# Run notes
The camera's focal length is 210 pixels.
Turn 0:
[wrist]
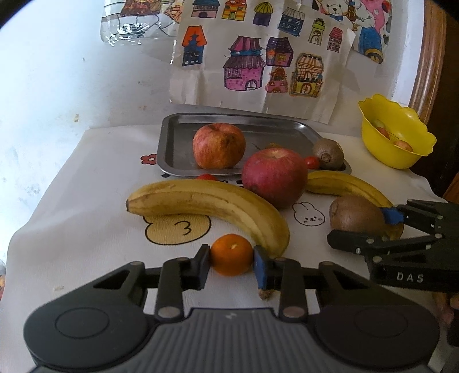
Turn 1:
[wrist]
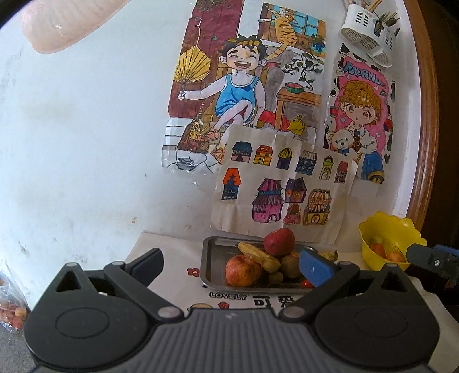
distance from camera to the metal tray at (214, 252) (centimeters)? 48.9
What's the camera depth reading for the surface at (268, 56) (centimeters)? 44.3
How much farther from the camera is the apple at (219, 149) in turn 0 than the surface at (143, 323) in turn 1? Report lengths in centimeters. 19.0
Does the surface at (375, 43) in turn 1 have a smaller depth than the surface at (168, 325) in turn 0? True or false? False
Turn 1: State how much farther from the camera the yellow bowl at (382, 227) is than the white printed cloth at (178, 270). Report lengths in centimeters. 15.0
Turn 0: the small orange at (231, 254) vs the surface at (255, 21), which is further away surface at (255, 21)
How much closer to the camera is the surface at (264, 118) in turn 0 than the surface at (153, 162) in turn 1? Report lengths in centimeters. 6.9
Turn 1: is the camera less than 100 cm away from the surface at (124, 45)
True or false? True
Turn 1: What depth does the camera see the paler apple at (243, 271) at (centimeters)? 35.6
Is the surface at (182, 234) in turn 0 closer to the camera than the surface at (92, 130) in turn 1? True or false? True
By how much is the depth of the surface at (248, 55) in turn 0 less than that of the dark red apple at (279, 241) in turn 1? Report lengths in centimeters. 9.8
